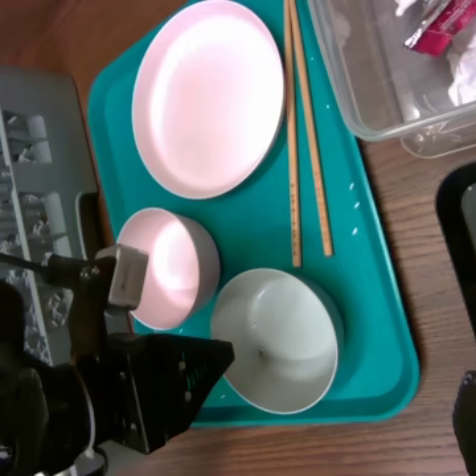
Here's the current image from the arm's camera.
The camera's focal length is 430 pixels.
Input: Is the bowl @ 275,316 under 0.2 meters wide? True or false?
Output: true
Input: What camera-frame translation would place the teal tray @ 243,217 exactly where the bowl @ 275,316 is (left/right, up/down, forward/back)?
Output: right by 0.029 meters, down by 0.092 meters and back by 0.017 meters
